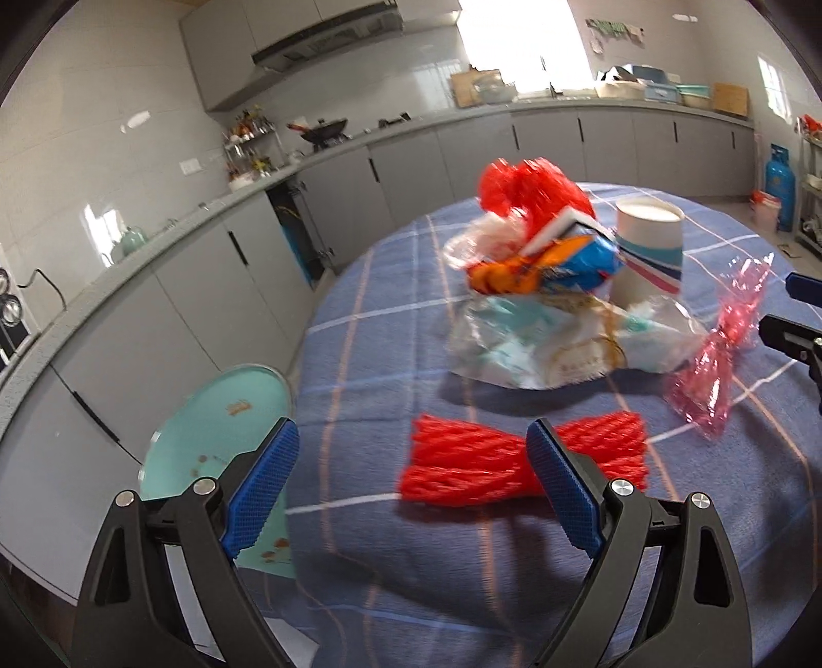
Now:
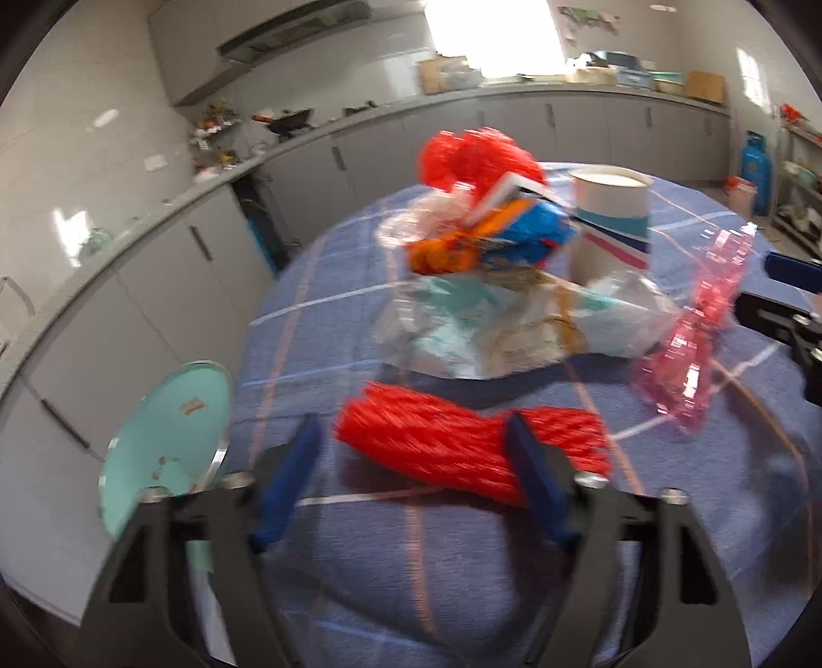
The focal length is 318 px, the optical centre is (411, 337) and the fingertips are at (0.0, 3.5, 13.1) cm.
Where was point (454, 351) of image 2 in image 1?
[517, 364]
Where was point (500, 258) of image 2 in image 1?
[558, 285]
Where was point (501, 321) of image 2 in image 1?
[557, 339]
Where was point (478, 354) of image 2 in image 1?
[538, 367]
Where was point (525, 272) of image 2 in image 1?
[576, 296]
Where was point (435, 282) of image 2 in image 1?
[499, 302]
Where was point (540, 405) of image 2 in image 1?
[587, 412]
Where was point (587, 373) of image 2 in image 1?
[626, 386]
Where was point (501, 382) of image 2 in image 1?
[555, 392]
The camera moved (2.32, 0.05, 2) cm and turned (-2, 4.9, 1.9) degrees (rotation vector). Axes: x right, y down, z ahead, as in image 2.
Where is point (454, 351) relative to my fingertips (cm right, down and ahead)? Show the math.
Same point in image 1: (517, 364)
Lens distortion: too large to triangulate
Estimated depth ≈ 14.8 cm
Right of the camera = (x − centre x) × depth / focal length = (454 − 411) × 14.8 / 318 = 2.0 cm
Down from the camera = (y − centre y) × depth / focal length = (351 − 337) × 14.8 / 318 = 0.7 cm
From the fingertips = (right, down, depth) − fingertips = (2.0, 0.7, 14.8) − (0.0, 3.5, 13.1) = (2.0, -2.8, 1.7) cm
Between the fingers? no
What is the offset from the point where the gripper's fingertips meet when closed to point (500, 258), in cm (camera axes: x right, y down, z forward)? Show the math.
Same point in image 1: (558, 285)
Lens distortion: too large to triangulate
Estimated depth ≈ 13.8 cm
Right of the camera ≈ 4.1 cm
Down from the camera ≈ -3.6 cm
From the fingertips = (right, down, depth) − fingertips = (4.1, -3.6, 13.8) − (0.0, 3.5, 13.1) = (4.1, -7.1, 0.7) cm
Between the fingers? no
